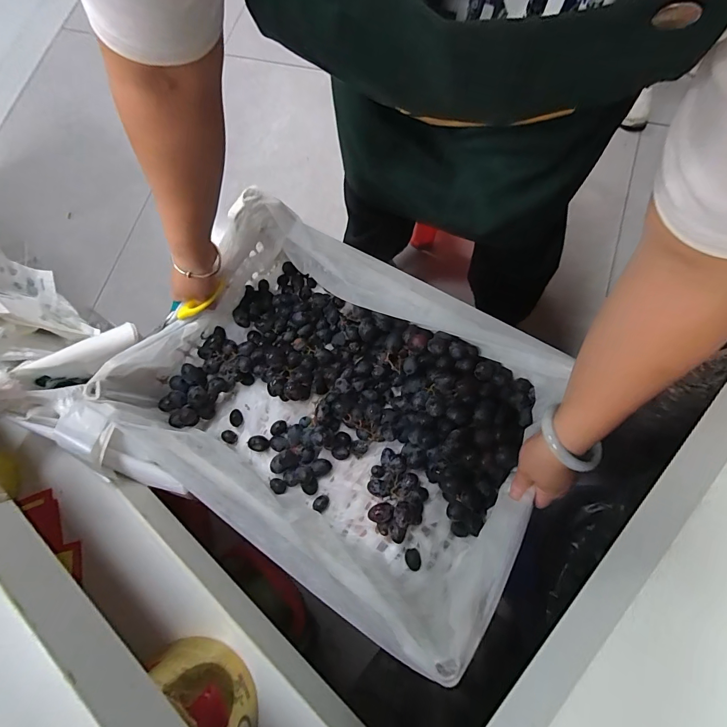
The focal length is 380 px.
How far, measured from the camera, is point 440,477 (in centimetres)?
51.6

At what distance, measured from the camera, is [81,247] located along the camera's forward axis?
1232 mm

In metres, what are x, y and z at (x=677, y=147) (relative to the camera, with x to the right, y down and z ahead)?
(0.173, -0.119, 0.210)

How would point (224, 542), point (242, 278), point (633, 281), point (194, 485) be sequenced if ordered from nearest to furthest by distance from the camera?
point (633, 281) → point (194, 485) → point (242, 278) → point (224, 542)

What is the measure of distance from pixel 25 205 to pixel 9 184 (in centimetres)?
13.2

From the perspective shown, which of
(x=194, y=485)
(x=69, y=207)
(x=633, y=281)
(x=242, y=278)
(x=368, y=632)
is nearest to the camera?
(x=633, y=281)

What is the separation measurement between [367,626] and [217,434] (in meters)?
0.341

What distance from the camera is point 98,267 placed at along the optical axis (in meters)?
1.220

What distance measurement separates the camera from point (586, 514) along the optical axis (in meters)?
0.497

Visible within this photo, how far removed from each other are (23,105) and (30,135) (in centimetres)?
12.9

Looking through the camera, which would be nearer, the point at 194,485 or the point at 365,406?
the point at 194,485

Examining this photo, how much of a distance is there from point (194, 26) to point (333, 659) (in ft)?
3.713

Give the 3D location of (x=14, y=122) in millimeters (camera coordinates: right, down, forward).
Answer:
(-1248, -861, 1349)

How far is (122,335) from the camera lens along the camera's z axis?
1.781 feet

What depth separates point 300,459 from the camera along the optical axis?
21.93 inches

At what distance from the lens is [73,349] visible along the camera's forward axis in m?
0.499

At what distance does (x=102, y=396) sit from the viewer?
0.479 m

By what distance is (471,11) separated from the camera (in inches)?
7.34

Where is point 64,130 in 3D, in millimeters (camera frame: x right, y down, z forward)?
(-1071, -835, 1355)

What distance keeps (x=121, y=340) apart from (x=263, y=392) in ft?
0.695

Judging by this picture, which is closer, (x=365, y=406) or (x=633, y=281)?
(x=633, y=281)

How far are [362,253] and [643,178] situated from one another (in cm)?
109.9

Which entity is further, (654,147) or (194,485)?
(654,147)
